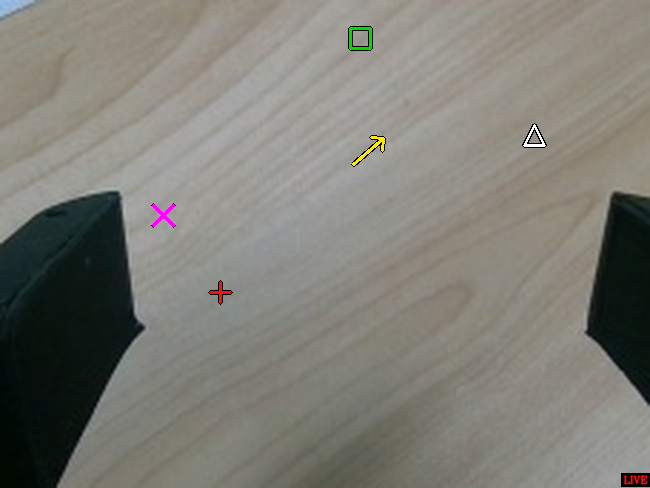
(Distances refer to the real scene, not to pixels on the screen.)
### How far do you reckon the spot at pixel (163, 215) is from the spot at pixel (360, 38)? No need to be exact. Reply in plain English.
The Euclidean distance from the spot at pixel (163, 215) to the spot at pixel (360, 38) measures 9 centimetres.

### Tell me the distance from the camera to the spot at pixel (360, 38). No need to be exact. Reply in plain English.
The spot at pixel (360, 38) appears at a camera distance of 20 centimetres.

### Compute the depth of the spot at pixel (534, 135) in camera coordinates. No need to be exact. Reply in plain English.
The image puts the spot at pixel (534, 135) at a depth of 19 centimetres.

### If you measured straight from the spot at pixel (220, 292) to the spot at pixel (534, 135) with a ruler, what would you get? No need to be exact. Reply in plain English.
As the crow flies, the spot at pixel (220, 292) to the spot at pixel (534, 135) is 10 centimetres.

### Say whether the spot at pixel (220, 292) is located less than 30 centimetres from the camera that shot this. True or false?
true

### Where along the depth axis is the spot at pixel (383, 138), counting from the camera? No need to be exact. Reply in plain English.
The camera is separated from the spot at pixel (383, 138) by 18 centimetres.

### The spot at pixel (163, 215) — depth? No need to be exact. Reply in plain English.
The depth at the spot at pixel (163, 215) is 17 centimetres.

